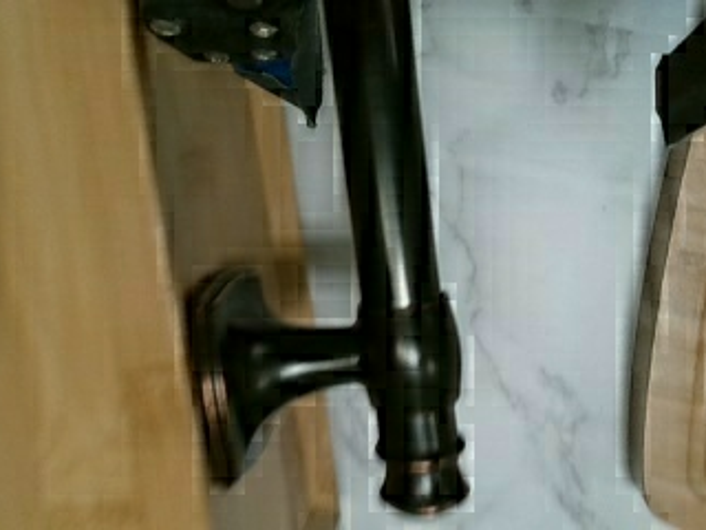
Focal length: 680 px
Looking at this photo, what's the depth of pixel (508,310)? A rough figure will do. -> 10 inches
Pixel (148,301) or pixel (314,433): which one is nearer the camera? -> Pixel (148,301)
Depth estimate for pixel (301,133), please. A rough figure will do. -> 10 inches
Depth reading at pixel (58,69)? A rough figure will do. -> 5 inches
What is the distance between the camera and pixel (587,414)? A rough figure will do. -> 10 inches
I'd like to know the distance between pixel (587,414) and pixel (175,248). A rough figure will do. -> 7 inches
Report the depth value at pixel (175,248). A rough figure will do. -> 6 inches
